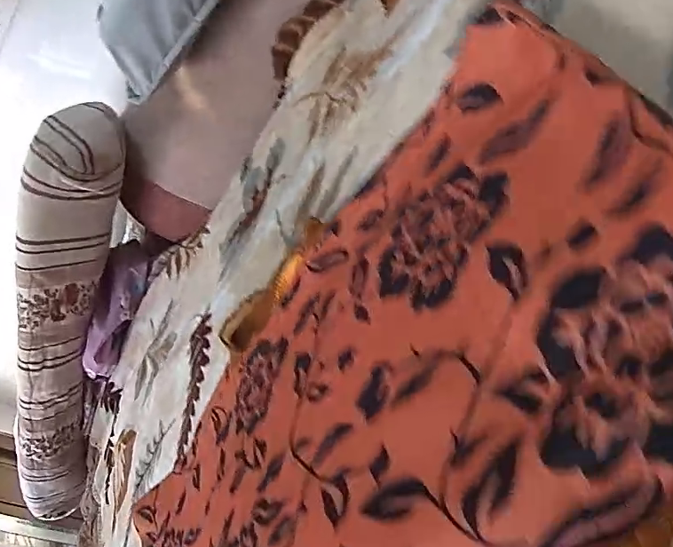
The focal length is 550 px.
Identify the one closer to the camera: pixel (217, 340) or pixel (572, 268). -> pixel (572, 268)
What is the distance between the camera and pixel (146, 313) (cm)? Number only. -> 79.8
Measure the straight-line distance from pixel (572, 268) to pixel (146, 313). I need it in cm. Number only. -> 73.9
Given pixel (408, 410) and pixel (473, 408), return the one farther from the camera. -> pixel (408, 410)
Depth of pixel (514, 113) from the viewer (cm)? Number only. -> 22.6
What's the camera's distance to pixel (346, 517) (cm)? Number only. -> 19.1
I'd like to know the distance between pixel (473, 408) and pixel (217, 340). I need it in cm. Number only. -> 40.1
